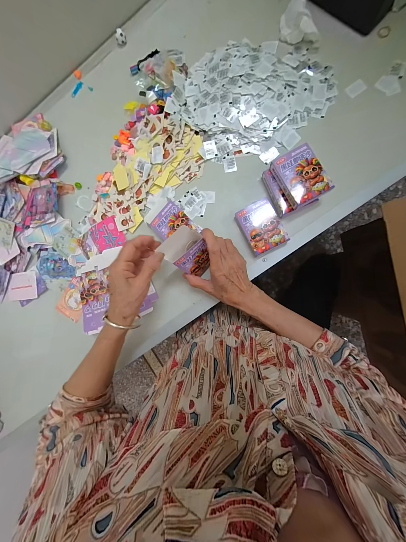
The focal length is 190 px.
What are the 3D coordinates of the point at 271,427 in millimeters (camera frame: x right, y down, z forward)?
(67, 152, 189)

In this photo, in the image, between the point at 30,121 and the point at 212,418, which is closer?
the point at 212,418

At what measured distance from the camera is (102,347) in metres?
0.28

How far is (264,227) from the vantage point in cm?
35.3

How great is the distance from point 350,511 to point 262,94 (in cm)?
54.0

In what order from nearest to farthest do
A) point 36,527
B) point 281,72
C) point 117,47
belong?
point 36,527 → point 281,72 → point 117,47

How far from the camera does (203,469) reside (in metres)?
0.16

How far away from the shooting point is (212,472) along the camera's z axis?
15.9 centimetres

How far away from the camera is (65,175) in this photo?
0.46 meters

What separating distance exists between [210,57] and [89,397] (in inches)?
25.87

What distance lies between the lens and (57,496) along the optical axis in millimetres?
161

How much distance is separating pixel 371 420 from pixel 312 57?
0.60m

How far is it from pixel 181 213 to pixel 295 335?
0.993ft

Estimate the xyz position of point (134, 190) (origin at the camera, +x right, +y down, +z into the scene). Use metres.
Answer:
(-0.145, -0.168, 0.406)

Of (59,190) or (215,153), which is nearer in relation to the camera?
(215,153)

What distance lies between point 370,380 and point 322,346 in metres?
0.07

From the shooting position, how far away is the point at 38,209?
0.43m

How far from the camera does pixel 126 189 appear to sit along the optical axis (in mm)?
410

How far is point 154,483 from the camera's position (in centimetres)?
15.7

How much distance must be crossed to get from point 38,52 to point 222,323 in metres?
0.75

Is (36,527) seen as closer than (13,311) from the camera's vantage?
Yes

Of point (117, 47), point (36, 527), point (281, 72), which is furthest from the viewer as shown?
point (117, 47)

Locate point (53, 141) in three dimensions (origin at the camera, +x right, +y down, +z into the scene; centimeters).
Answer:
(-35.0, -30.3, 45.2)
